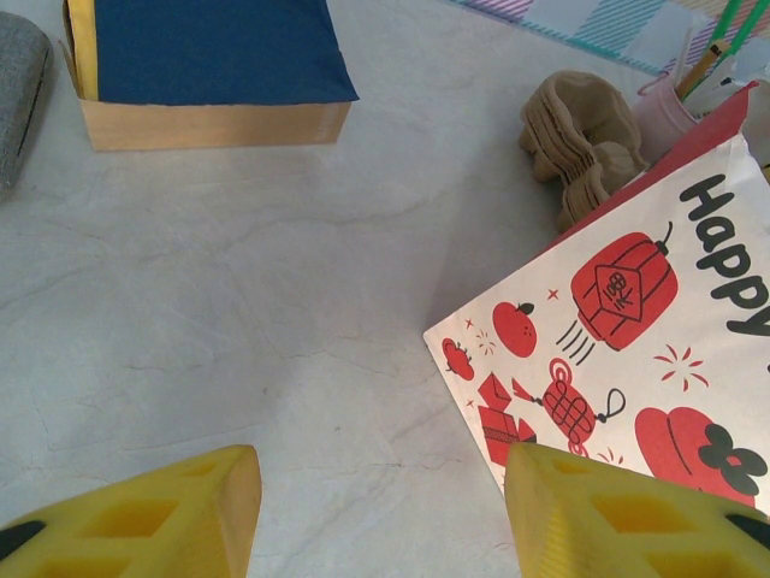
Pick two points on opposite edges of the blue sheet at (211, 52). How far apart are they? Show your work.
True size ≈ 19.7 cm
Edges: (98, 52), (341, 52)
Size in pixels = 341 - 98 = 243 px
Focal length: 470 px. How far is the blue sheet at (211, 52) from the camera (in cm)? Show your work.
Depth = focal length * true size / size in pixels = 470 * 19.7 / 243 = 38.1 cm
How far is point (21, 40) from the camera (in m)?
0.343
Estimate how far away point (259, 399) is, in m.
0.340
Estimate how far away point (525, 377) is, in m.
0.302
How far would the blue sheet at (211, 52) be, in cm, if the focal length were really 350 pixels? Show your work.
Depth = focal length * true size / size in pixels = 350 * 19.7 / 243 = 28.4 cm
